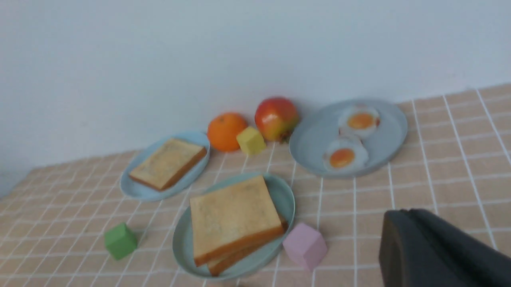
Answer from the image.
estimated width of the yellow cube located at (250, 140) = 0.045 m
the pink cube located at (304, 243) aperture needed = 0.049 m
